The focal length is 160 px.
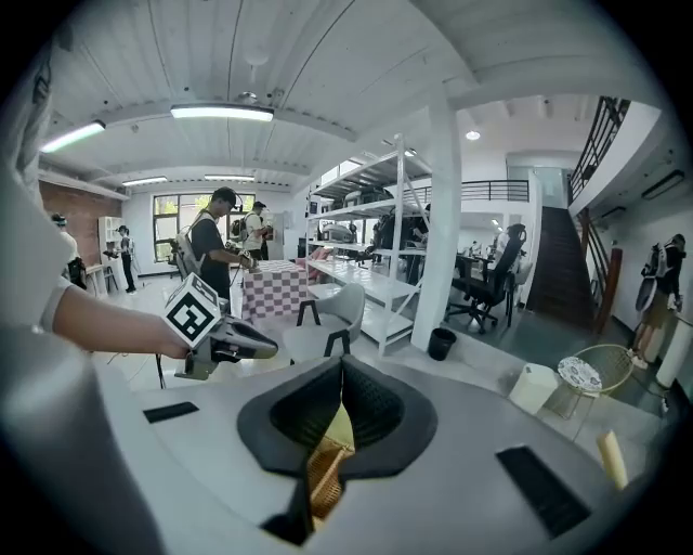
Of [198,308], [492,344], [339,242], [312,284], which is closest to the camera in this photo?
[198,308]

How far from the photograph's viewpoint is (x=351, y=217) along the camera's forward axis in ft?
7.53

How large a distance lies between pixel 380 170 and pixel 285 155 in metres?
2.60

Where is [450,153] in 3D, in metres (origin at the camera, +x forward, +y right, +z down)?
(1.130, 0.954, -1.095)

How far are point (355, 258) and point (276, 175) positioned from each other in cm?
332.2

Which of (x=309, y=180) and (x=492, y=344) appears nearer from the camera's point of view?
(x=492, y=344)

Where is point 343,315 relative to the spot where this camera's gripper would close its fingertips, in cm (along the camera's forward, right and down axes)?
(106.1, -0.7, 25.1)

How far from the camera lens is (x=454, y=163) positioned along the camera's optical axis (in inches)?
45.70

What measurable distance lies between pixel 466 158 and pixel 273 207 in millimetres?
7320

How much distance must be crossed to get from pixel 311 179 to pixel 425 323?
4.05 metres

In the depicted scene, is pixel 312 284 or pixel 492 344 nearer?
pixel 492 344

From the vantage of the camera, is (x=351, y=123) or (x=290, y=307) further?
(x=351, y=123)

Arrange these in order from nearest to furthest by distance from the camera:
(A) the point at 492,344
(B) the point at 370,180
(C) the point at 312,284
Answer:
(A) the point at 492,344 → (B) the point at 370,180 → (C) the point at 312,284

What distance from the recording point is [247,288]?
137.7 centimetres

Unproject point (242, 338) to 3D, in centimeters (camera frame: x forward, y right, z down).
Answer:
(23.7, -17.4, 10.8)

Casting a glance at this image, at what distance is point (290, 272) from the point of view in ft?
5.24

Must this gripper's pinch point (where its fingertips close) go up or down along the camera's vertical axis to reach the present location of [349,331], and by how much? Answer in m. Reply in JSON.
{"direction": "down", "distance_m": 0.260}

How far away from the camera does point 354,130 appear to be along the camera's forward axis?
2115 mm

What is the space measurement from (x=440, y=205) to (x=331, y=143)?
2418mm

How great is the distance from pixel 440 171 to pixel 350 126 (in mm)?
1730

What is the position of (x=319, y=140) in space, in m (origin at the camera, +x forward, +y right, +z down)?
(2.428, -0.459, -2.390)

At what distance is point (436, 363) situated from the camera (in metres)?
1.39

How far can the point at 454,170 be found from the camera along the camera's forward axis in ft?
3.86

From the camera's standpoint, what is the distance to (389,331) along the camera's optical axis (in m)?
1.64

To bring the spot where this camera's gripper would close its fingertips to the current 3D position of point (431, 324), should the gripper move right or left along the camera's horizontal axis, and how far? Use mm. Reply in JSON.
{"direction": "right", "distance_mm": 878}

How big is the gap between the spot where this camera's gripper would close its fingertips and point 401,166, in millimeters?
1443

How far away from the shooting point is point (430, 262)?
147.9 cm
